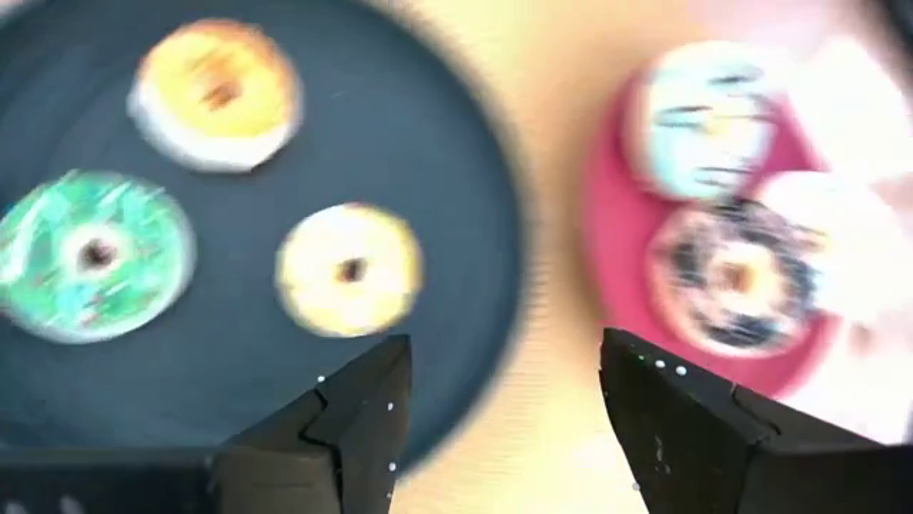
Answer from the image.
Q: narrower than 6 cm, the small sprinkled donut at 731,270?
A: no
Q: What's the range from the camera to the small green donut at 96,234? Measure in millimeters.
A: about 136 mm
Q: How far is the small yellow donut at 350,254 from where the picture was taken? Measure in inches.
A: about 7 in
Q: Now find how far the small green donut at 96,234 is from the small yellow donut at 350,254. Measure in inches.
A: about 3 in
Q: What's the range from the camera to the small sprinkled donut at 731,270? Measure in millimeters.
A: about 237 mm
